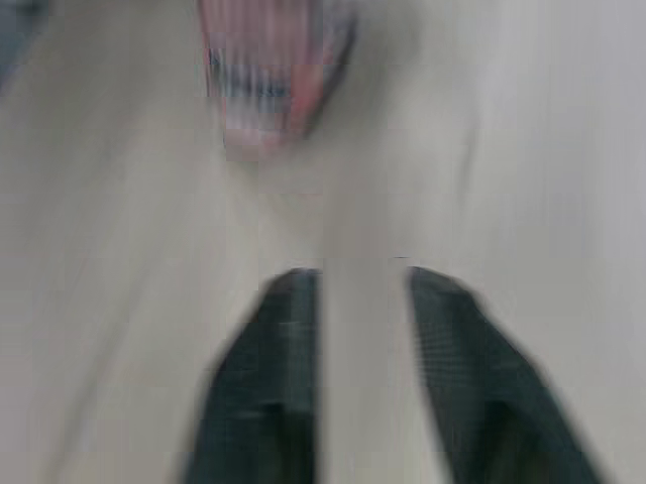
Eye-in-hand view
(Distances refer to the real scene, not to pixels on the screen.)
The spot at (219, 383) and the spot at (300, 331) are 0.6 in apart.
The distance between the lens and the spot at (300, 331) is 2.7 in.
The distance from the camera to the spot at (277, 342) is 2.6 in.
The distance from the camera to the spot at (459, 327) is 2.8 in.
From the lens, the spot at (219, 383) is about 2.4 in away.
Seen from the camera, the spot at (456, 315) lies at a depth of 2.9 in.
